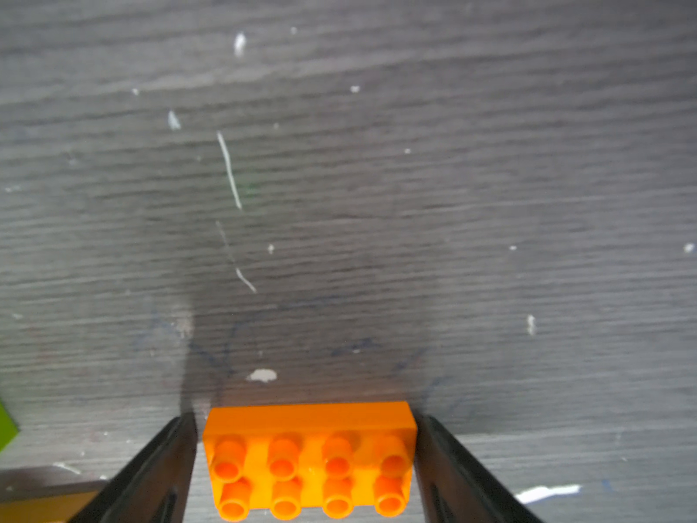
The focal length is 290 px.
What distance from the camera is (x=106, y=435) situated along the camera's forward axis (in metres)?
0.086

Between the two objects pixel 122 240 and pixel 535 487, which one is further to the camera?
pixel 535 487

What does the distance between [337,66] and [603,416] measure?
0.122 m

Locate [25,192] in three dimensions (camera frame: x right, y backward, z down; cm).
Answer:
(-7.8, -6.1, -1.6)

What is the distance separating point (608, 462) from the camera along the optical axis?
10.8cm

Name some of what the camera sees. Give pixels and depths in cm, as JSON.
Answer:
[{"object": "table", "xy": [314, 181], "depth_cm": 6.8}, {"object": "orange brick", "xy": [309, 456], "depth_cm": 8.6}]

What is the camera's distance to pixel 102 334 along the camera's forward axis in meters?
0.075

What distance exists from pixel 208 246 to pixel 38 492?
112 millimetres

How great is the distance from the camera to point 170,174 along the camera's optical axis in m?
0.064

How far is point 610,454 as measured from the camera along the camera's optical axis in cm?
10.7

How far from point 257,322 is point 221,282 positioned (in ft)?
0.047

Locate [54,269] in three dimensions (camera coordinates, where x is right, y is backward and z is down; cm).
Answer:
(-7.7, -6.8, 0.2)

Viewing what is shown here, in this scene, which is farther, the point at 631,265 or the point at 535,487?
the point at 535,487

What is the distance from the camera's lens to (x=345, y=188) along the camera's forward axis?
0.228 ft

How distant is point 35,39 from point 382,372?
0.359ft

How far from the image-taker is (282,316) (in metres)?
0.079

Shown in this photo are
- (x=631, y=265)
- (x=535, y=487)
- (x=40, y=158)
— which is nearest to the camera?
(x=40, y=158)

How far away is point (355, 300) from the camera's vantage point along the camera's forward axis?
79mm
